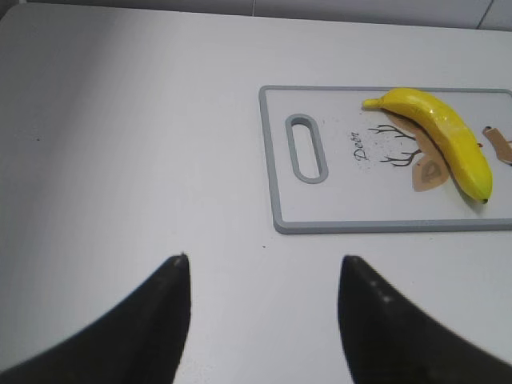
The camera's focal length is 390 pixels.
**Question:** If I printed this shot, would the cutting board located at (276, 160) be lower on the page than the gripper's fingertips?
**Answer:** no

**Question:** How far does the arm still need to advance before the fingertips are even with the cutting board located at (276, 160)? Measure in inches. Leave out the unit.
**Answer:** 12.8

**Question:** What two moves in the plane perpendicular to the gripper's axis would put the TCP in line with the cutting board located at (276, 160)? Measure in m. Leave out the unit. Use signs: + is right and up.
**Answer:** (0.017, -0.063)

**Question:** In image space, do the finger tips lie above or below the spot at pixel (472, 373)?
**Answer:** above

